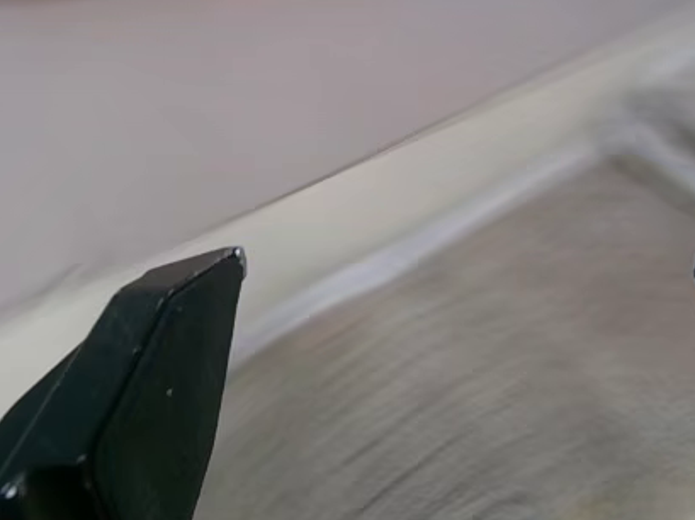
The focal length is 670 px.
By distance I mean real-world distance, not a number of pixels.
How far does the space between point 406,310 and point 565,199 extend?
7.6 centimetres

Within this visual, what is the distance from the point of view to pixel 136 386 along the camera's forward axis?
2.67 inches

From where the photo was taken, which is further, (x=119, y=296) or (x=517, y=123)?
(x=517, y=123)

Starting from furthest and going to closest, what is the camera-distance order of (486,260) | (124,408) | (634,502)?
(486,260), (634,502), (124,408)

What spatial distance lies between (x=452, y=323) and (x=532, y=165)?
85 mm

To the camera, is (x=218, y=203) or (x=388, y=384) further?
(x=218, y=203)

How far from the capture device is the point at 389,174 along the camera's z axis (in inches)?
10.08

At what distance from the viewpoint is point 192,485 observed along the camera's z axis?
0.08m

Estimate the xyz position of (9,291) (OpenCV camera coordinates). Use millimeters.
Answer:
(-110, 10, 232)

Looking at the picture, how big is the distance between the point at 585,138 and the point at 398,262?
9.9 centimetres

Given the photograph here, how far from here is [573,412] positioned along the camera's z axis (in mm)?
171

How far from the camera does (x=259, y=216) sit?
0.807 feet

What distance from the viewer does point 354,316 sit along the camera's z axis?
0.20 meters

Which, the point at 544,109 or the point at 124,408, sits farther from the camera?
the point at 544,109

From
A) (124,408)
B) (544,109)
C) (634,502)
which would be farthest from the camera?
(544,109)

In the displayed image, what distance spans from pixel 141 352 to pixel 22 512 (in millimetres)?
17

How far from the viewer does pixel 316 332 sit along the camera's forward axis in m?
0.20

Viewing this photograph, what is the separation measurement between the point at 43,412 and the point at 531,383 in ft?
0.45

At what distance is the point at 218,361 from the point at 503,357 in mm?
111

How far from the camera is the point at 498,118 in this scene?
10.79 inches

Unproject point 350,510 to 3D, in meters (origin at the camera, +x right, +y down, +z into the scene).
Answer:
(0.001, 0.058, 0.157)

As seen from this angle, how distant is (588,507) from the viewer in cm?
15.4

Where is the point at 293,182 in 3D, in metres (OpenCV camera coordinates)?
(-0.020, -0.029, 0.258)
